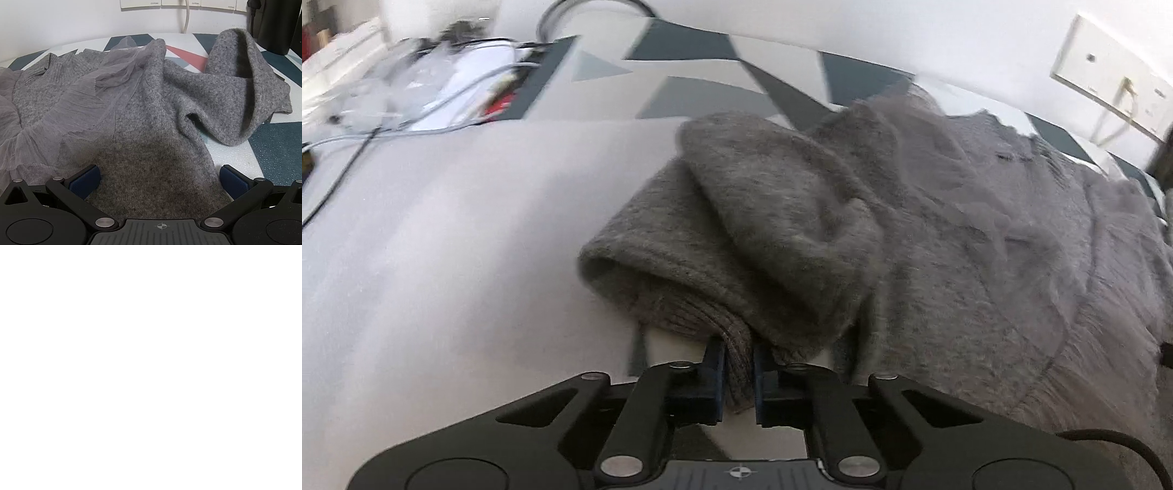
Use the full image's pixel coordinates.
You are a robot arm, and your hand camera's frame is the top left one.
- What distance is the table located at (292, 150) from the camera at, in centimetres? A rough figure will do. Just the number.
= 16
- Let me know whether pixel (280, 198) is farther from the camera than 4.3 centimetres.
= Yes.
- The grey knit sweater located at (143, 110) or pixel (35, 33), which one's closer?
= grey knit sweater located at (143, 110)
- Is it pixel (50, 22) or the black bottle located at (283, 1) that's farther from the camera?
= pixel (50, 22)
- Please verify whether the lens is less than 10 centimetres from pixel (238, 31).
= No.
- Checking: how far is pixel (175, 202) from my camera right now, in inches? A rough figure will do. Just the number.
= 5
